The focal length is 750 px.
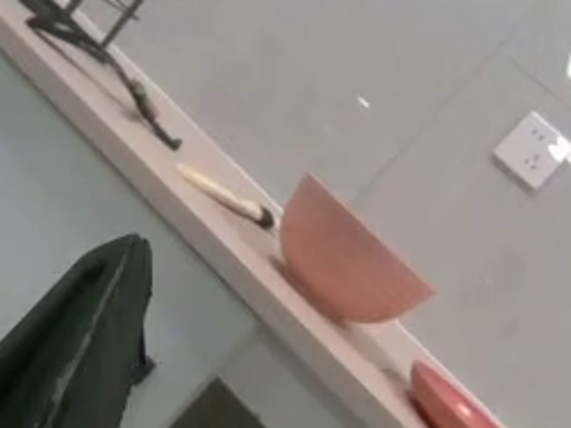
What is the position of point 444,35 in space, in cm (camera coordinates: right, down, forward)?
(23.6, -26.1, 109.5)

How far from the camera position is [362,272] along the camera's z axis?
22.21 inches

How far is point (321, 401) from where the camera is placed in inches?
19.25

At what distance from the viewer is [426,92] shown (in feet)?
3.581

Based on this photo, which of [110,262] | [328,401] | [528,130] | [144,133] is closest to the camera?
[110,262]

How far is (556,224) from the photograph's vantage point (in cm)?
99.4

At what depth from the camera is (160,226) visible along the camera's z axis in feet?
1.802

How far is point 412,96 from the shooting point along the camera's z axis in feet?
3.602

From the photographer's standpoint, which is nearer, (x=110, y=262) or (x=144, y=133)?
(x=110, y=262)

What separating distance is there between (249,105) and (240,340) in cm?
72.2

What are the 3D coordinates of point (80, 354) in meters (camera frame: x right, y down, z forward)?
(-0.026, 0.018, 0.099)

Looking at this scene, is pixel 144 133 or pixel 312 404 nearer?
pixel 312 404

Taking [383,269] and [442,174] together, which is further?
[442,174]

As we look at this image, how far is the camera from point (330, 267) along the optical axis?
0.571m

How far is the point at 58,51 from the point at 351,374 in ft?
1.279

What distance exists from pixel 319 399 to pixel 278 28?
2.679ft

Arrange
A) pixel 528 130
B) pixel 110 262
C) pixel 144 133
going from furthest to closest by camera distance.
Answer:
1. pixel 528 130
2. pixel 144 133
3. pixel 110 262

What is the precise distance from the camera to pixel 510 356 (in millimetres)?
991

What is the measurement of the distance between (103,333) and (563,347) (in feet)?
3.168

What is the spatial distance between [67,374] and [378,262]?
18.81 inches

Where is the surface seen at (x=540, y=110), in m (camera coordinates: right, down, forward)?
(0.359, -0.146, 1.026)

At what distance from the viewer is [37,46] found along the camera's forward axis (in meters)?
0.610

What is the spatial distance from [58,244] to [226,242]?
0.450 ft
